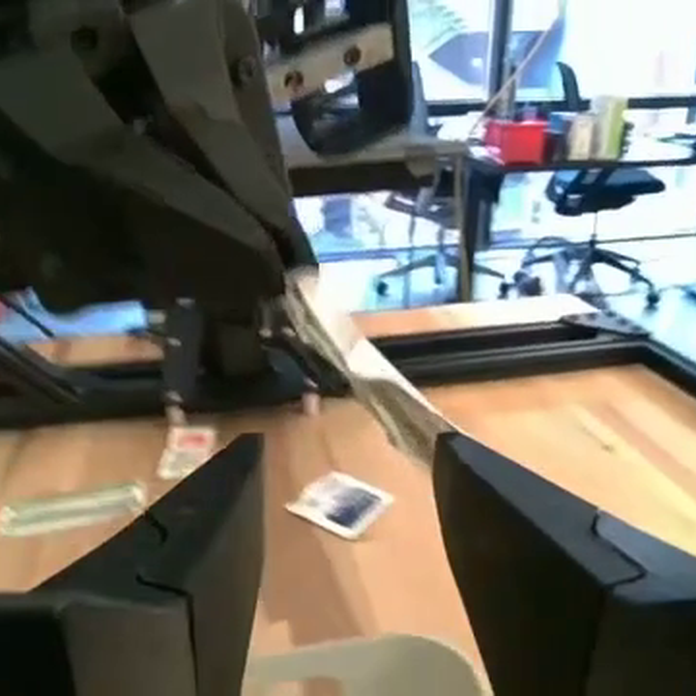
The small white packet at (341, 503) is located 30 centimetres from the end effector's fingertips.
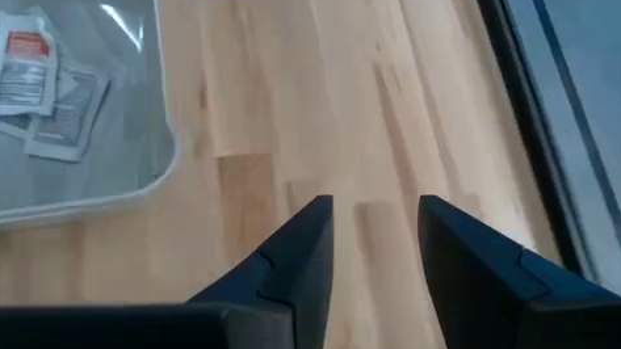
The white packet at (25, 64) is located 25 centimetres from the end effector's fingertips.
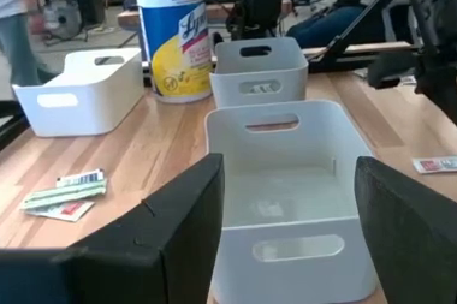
The small white packet at (444, 165) is located 39 centimetres from the end effector's fingertips.
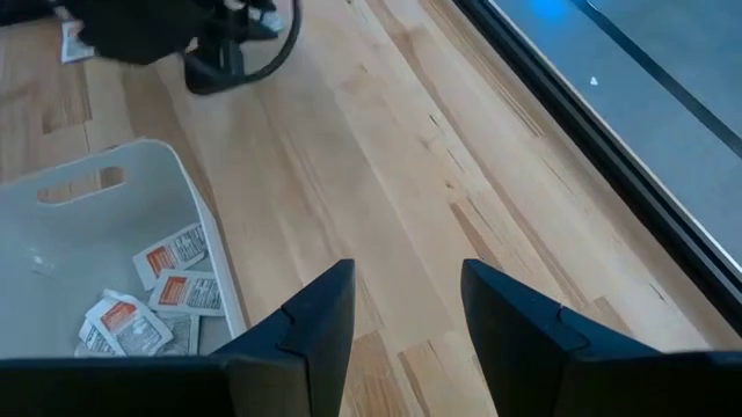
The packet at (176, 253) is located 25 centimetres from the end effector's fingertips.
